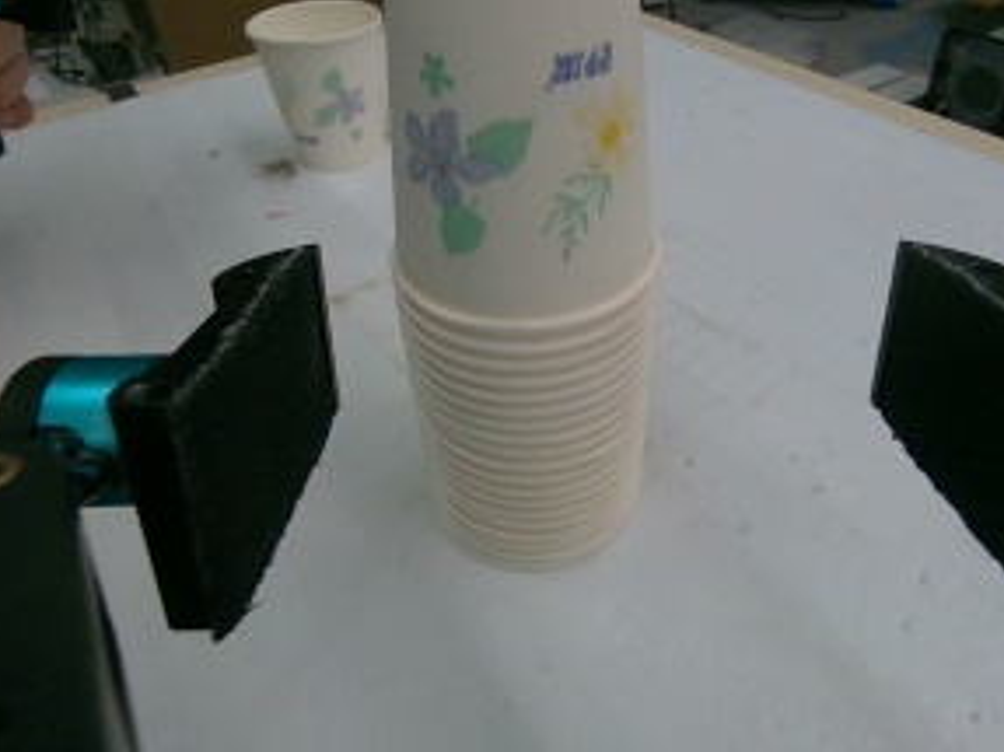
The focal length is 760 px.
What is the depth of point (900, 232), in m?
0.39
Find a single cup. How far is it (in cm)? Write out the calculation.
Location: (320, 82)
Edges: (312, 0), (325, 168)
Size in pixels = sqrt((325 - 312)**2 + (168 - 0)**2) = 169 px
True size ~ 9.9 cm
Distance from the camera = focal length * true size / size in pixels = 760 * 9.9 / 169 = 44.5 cm
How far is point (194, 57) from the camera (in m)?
1.83
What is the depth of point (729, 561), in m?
0.24
